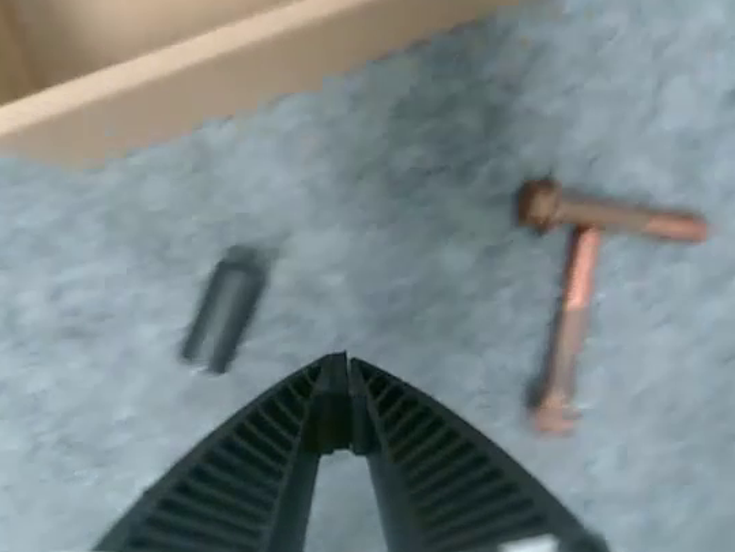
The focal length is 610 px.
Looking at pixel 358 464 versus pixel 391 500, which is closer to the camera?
pixel 391 500

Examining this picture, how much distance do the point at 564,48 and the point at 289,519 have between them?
198 mm

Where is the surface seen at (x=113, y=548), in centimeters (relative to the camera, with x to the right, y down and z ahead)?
(-3.1, 3.3, 7.7)

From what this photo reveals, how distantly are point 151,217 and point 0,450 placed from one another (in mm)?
94

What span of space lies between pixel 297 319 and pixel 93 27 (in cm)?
11.9

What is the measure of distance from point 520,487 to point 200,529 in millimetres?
44

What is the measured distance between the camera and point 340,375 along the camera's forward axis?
0.400 feet

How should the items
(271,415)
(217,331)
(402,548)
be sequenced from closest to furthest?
1. (402,548)
2. (271,415)
3. (217,331)

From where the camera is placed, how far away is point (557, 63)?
225 mm

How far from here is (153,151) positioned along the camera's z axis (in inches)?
8.38

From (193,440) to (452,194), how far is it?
128mm

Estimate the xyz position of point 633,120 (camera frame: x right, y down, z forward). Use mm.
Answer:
(101, -59, 229)

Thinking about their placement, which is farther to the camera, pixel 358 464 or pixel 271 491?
pixel 358 464

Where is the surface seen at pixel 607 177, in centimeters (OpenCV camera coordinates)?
(9.1, -3.7, 23.0)

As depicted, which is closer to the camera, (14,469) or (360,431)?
(360,431)

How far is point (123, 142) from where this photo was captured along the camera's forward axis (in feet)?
0.635

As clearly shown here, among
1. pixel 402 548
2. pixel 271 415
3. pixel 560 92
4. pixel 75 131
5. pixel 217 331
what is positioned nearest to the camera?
pixel 402 548

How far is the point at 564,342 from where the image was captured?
0.222 meters

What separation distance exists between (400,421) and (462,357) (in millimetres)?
125

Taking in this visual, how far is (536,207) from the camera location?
0.213 metres

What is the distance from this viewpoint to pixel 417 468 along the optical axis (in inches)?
3.77

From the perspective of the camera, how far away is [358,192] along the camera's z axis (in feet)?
0.724

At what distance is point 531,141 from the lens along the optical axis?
22.6 centimetres
